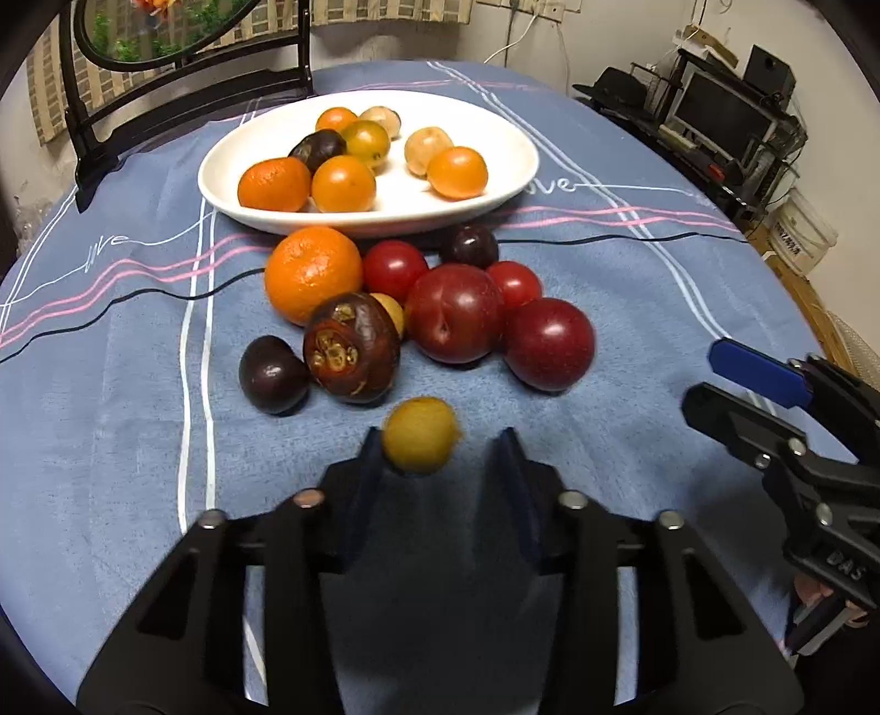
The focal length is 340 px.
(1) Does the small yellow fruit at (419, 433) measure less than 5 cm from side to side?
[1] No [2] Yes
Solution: 2
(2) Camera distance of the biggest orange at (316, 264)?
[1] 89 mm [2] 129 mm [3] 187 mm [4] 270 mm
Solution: 2
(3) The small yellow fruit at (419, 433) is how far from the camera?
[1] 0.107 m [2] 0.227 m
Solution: 1
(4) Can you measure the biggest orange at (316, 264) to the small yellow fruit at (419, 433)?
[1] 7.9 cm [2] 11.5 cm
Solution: 1
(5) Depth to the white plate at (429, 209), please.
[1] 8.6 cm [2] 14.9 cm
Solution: 2
